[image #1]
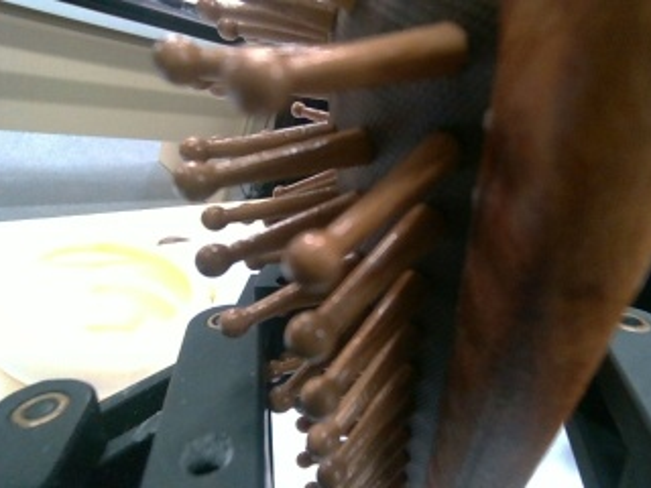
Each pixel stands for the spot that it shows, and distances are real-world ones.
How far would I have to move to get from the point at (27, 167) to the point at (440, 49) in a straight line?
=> Around 185.4 centimetres, point to point.
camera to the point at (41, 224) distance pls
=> 44.0 centimetres.
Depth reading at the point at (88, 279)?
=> 24.8 centimetres, roughly.
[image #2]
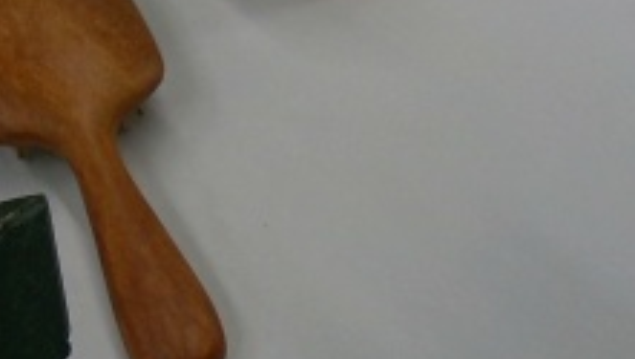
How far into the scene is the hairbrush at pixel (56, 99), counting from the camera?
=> The depth is 23.0 centimetres.
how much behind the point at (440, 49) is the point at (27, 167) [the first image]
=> I'd say 152.4 centimetres.
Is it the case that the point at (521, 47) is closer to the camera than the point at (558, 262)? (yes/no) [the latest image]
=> No
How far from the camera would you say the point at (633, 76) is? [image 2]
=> Somewhere near 30.5 centimetres.
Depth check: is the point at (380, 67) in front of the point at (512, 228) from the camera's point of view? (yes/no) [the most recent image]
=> No
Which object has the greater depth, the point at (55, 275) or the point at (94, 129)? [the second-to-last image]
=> It would be the point at (94, 129).
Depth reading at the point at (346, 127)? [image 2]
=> 27.6 centimetres, roughly.
